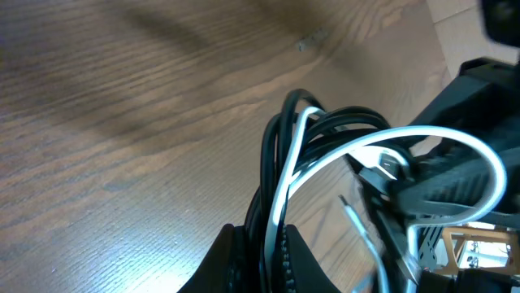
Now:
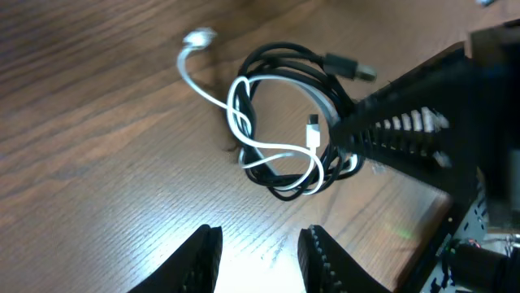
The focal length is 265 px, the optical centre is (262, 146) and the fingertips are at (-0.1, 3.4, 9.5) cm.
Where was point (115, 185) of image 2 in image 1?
[153, 199]
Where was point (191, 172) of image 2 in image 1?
[213, 193]
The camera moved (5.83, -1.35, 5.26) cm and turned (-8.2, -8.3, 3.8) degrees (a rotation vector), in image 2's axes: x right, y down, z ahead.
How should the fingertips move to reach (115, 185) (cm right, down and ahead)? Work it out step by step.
In image 1: (153, 199)
Lens distortion: small
Without the rotation = (153, 199) rotated by (8.2, 8.3, -3.8) degrees = (199, 164)
Shift in x = 199 - 115 = 84 px
Pixels from centre = 199 - 262 = -63 px
Depth = (focal length * move right - pixels from centre * move ahead) / shift = (265 * 5.83 - (-63) * 5.26) / 84 = (1544.95 - (-331.38)) / 84 = 1876.33 / 84 = 22.3 cm
Right of the camera = (x - centre x) * depth / focal length = (115 - 262) * 22.3 / 265 = -12.4 cm
Down from the camera = (y - centre y) * depth / focal length = (185 - 146) * 22.3 / 265 = 3.3 cm
From the fingertips = (right, down, depth) - fingertips = (-12.4, 3.3, 22.3) - (-0.1, 3.4, 9.5) = (-12.3, -0.1, 12.8) cm
Would closing now pinch that exact spot? no
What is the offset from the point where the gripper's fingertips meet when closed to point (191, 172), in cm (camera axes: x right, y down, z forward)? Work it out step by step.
In image 1: (213, 193)
Lens distortion: small
Without the rotation = (213, 193) rotated by (8.2, 8.3, -3.8) degrees = (254, 156)
Shift in x = 254 - 191 = 63 px
Pixels from centre = 254 - 262 = -8 px
Depth = (focal length * move right - pixels from centre * move ahead) / shift = (265 * 5.83 - (-8) * 5.26) / 63 = (1544.95 - (-42.08)) / 63 = 1587.03 / 63 = 25.2 cm
Right of the camera = (x - centre x) * depth / focal length = (191 - 262) * 25.2 / 265 = -6.8 cm
Down from the camera = (y - centre y) * depth / focal length = (172 - 146) * 25.2 / 265 = 2.5 cm
From the fingertips = (right, down, depth) - fingertips = (-6.8, 2.5, 25.2) - (-0.1, 3.4, 9.5) = (-6.7, -0.9, 15.7) cm
Would closing now pinch that exact spot? no
